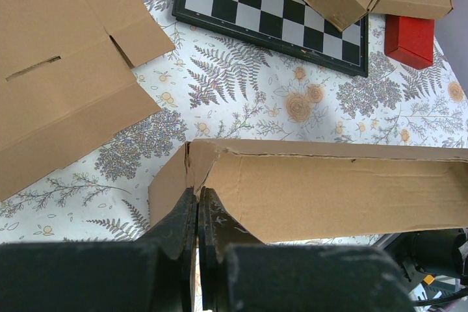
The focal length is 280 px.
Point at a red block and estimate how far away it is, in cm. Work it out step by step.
Position in the image: (410, 32)
Endpoints: (408, 65), (410, 18)
Span in the image = sqrt((410 - 408)^2 + (65 - 18)^2) = 47 px
Real span ≈ 8.1 cm
Distance from the camera = focal length * real span / span in the image = 280 * 8.1 / 47 = 48.3 cm
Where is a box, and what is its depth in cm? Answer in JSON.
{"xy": [37, 93], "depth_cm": 29.6}
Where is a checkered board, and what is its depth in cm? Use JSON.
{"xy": [278, 24], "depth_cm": 39.9}
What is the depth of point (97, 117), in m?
0.293
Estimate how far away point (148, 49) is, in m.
0.324
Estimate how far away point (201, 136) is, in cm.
36.0
